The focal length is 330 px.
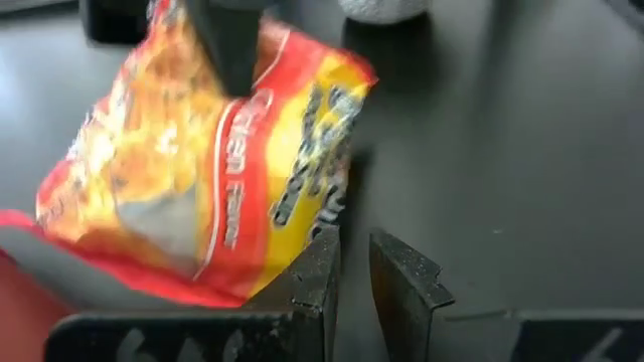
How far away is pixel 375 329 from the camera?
133mm

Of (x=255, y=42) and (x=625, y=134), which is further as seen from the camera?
(x=625, y=134)

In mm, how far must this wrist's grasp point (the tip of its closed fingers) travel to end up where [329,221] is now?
24

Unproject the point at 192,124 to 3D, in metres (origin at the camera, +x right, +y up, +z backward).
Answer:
(-0.047, 0.021, -0.117)

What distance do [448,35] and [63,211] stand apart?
0.272 metres

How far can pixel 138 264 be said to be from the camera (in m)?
0.114

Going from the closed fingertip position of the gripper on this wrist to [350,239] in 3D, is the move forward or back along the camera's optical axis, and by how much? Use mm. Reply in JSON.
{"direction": "forward", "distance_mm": 50}

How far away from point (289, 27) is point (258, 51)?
7.71 inches

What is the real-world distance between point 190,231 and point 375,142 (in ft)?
0.403

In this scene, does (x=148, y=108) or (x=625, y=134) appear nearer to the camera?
(x=148, y=108)

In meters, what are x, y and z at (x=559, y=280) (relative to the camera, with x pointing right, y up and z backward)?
(0.098, -0.040, -0.134)

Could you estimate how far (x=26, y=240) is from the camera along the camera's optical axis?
0.620 feet

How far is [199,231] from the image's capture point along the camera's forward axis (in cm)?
11.2

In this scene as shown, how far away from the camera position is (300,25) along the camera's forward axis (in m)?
0.307

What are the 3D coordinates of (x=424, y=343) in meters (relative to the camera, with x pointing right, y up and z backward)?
(0.019, -0.031, -0.062)

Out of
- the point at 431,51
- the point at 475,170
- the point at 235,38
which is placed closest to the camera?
the point at 235,38

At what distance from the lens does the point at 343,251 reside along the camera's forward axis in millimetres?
156

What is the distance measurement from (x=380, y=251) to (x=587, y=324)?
0.179 ft

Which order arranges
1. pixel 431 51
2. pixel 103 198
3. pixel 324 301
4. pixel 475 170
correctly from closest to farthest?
pixel 324 301 < pixel 103 198 < pixel 475 170 < pixel 431 51

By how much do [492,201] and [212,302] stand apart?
0.444 ft

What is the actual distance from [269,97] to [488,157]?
12.4 centimetres

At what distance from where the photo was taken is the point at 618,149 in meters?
0.170

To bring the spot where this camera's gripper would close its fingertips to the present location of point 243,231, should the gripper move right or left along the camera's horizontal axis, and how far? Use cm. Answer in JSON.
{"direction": "left", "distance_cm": 3.9}

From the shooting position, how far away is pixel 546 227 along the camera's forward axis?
14.9cm

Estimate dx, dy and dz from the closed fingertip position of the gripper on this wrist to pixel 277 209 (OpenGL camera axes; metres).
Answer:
(-0.028, 0.010, -0.010)

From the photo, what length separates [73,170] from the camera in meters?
0.111

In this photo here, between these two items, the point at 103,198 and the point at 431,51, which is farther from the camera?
the point at 431,51
